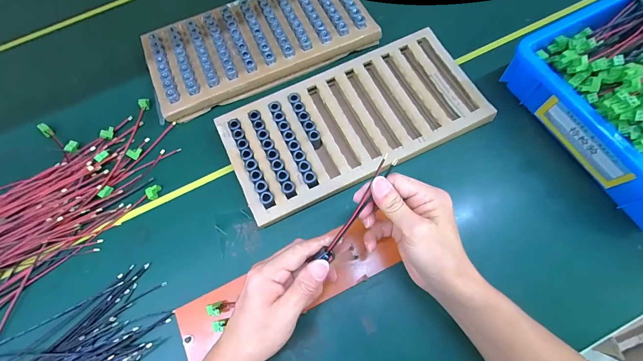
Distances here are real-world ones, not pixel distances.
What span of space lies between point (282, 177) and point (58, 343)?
0.341m

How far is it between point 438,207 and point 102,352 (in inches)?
16.59

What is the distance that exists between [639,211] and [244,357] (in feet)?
1.547

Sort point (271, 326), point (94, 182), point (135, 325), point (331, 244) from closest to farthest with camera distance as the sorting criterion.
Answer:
point (271, 326) → point (331, 244) → point (135, 325) → point (94, 182)

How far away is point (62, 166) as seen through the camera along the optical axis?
433 millimetres

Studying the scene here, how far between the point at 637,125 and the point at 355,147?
1.049ft

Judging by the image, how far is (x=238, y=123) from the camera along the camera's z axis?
0.421 meters

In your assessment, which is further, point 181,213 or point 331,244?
point 181,213

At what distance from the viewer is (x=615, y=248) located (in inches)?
14.43

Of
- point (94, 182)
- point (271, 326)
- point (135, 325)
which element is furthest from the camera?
point (94, 182)

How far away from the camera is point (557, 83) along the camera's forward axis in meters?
0.366

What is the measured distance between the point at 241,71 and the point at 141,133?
18.4 centimetres

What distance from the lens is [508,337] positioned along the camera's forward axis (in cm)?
27.4

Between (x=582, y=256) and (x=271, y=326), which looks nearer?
(x=271, y=326)

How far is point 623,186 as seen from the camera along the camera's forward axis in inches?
13.85

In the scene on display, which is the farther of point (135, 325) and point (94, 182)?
point (94, 182)

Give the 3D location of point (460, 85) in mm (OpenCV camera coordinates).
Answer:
(203, -139, 429)

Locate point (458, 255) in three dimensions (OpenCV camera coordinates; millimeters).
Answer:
(127, 69, 272)

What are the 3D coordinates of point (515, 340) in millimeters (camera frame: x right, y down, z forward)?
(179, 148, 271)

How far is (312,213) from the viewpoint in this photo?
1.309 ft

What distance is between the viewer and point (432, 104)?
420 mm

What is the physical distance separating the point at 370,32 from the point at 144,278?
1.588ft

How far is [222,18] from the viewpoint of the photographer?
1.609 feet
